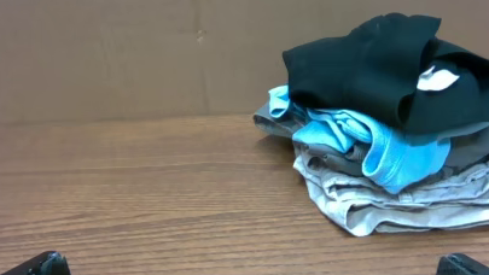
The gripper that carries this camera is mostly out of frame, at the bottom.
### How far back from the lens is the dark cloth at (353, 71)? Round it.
~15 inches

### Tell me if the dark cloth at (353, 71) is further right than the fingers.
yes

